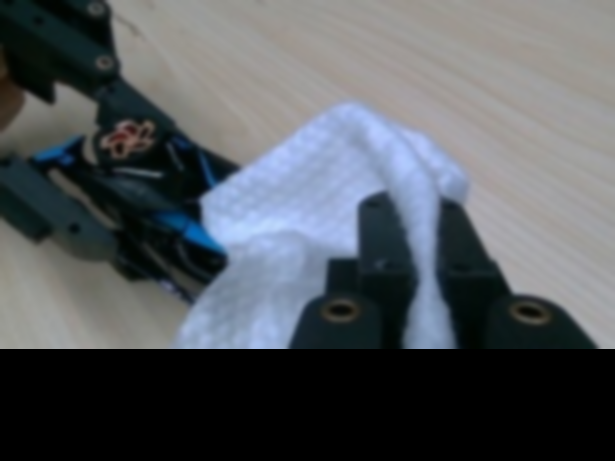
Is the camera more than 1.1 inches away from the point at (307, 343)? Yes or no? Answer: yes
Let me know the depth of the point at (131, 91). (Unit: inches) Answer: 7.0 inches
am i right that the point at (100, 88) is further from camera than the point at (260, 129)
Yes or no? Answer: no
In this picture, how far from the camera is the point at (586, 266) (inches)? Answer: 6.9 inches
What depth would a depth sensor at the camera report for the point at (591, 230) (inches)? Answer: 7.3 inches
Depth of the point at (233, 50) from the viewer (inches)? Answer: 12.4 inches
